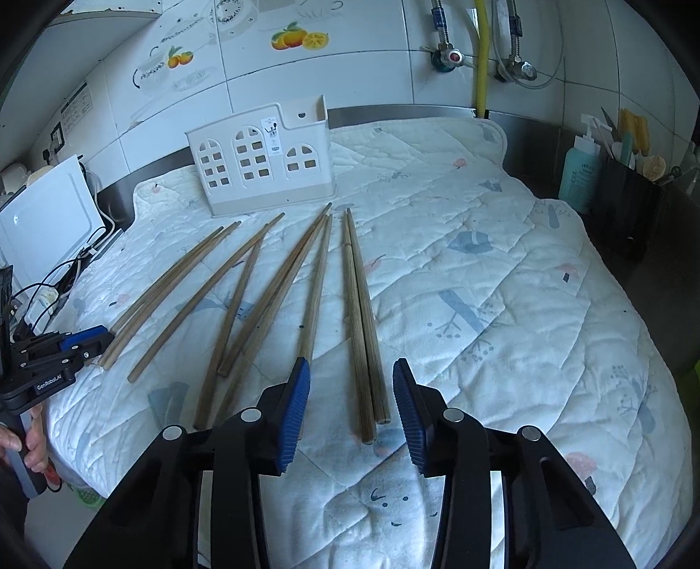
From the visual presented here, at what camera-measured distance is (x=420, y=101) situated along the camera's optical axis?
36.7cm

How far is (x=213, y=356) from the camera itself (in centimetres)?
16.6

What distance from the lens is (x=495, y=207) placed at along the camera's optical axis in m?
0.277

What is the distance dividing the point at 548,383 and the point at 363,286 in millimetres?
143

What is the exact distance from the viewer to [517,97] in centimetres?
31.9

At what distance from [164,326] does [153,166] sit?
0.473 metres

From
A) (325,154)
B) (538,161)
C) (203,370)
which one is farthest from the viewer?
(538,161)

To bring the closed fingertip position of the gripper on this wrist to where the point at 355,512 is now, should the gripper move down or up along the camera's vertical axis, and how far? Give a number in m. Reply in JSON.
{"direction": "down", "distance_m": 0.060}

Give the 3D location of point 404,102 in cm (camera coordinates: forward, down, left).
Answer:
(37.2, -34.0, -9.7)

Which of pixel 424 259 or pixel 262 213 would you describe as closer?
pixel 424 259

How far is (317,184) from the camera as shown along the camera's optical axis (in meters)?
0.327

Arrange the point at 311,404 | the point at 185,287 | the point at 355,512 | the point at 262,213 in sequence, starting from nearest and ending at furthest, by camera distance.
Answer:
the point at 355,512
the point at 311,404
the point at 185,287
the point at 262,213

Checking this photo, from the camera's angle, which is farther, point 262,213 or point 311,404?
point 262,213

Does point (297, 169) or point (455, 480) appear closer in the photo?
point (455, 480)

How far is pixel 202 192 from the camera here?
1.488 ft

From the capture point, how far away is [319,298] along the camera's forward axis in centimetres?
19.5

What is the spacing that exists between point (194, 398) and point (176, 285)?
14.6cm

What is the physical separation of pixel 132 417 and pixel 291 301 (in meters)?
0.155

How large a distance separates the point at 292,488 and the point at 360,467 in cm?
3.5

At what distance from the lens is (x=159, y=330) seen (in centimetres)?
19.4

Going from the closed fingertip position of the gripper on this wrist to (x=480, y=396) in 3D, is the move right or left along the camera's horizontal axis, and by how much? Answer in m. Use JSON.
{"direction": "right", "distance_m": 0.070}

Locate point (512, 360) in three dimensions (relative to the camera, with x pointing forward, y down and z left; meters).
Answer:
(0.137, 0.037, -0.098)

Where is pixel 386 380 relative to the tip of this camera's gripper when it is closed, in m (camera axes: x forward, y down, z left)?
(0.013, 0.009, -0.020)

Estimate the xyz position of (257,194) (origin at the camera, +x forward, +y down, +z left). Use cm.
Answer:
(33.0, -13.9, 12.3)

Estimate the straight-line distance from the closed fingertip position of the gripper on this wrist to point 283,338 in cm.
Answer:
6.3

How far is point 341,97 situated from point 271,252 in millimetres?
330

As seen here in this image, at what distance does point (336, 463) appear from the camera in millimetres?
112
